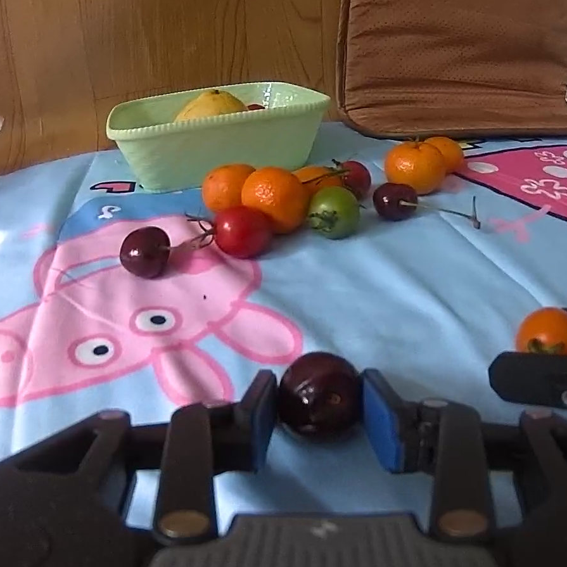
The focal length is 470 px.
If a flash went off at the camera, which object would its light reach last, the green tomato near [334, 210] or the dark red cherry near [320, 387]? The green tomato
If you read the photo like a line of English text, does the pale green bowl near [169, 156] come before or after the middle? Before
